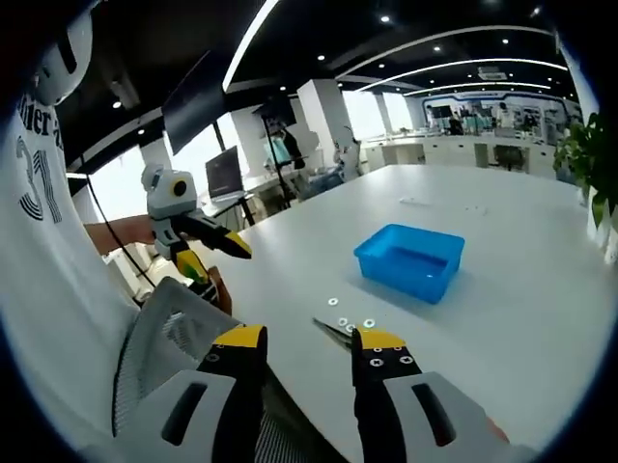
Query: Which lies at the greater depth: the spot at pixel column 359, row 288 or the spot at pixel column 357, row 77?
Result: The spot at pixel column 357, row 77.
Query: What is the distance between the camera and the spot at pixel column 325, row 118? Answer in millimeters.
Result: 3773 mm.
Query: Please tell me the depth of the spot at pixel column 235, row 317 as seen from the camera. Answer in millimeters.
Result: 348 mm.
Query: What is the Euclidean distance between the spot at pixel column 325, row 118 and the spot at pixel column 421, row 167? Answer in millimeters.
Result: 3506 mm.
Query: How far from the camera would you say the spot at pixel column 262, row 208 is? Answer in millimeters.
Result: 3191 mm.
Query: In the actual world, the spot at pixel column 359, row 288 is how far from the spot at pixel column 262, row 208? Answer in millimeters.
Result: 3034 mm.
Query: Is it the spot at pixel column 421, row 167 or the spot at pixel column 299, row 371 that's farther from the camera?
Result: The spot at pixel column 421, row 167.
